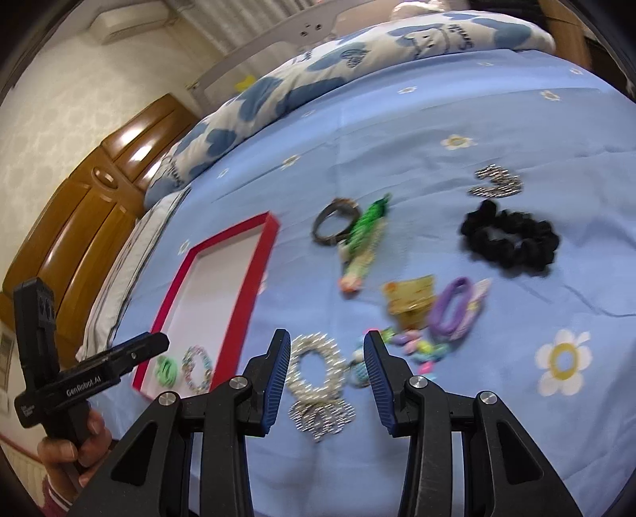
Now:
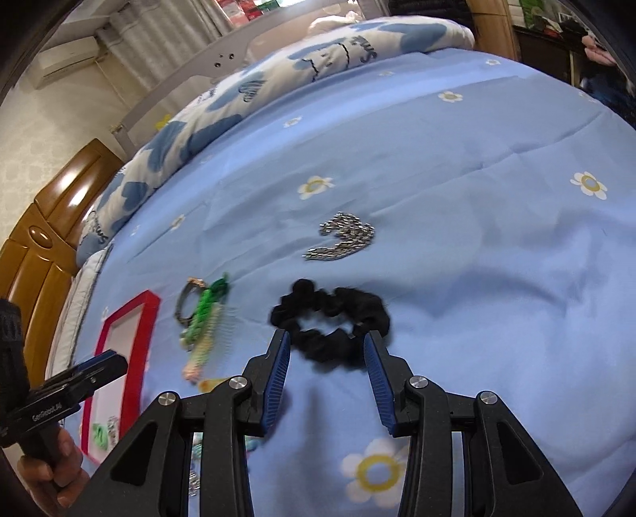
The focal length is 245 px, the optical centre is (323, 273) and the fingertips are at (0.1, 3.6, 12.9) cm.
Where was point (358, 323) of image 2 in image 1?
[539, 237]
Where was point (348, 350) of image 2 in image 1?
[536, 254]
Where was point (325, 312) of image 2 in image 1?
[505, 230]
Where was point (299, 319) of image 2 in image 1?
[488, 231]
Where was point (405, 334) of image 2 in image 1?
[564, 254]
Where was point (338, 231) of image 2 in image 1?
[491, 178]
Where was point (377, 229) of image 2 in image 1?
[524, 181]
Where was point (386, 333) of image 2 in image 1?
[555, 249]
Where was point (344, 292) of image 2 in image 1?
[521, 215]
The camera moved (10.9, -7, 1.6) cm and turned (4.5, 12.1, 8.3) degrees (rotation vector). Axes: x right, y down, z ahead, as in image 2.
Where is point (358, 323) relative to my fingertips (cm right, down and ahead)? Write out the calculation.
Same point in image 1: (539, 237)
Lens distortion: too large to triangulate
Depth ≈ 15.3 cm
Right of the camera = (x - centre x) × depth / focal length = (358 - 323) × 15.3 / 245 = 2.2 cm
Down from the camera = (y - centre y) × depth / focal length = (323 - 273) × 15.3 / 245 = 3.1 cm
From the fingertips = (right, down, depth) - fingertips = (2.2, 3.1, 15.3) - (0.1, 3.6, 12.9) = (2.1, -0.5, 2.4) cm
Between the fingers? no
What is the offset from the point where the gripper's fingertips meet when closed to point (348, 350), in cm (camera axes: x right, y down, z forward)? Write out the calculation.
Same point in image 1: (536, 254)
Lens distortion: too large to triangulate
Depth ≈ 14.6 cm
Right of the camera ≈ 1.5 cm
Down from the camera ≈ 4.8 cm
From the fingertips = (right, down, depth) - fingertips = (1.5, 4.8, 14.6) - (0.1, 3.6, 12.9) = (1.4, 1.2, 1.7) cm
Between the fingers? maybe
